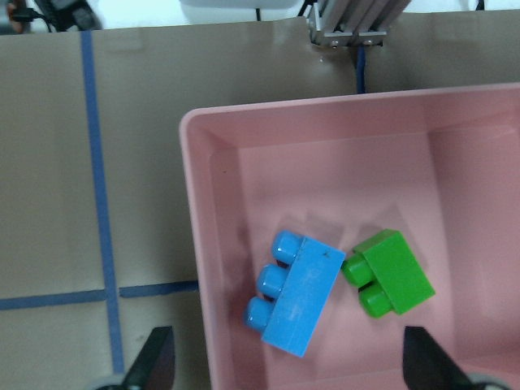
Scanning the image from right to left, is the blue block located at (x=298, y=288) passed before the green brick located at (x=383, y=268)?
no
In a horizontally flipped copy of this photo, which side of the green brick located at (x=383, y=268) would the blue block located at (x=298, y=288) be on: right or left?
right
If a hand at the photo's centre reaches for the box located at (x=421, y=164), does it go left or right?
right
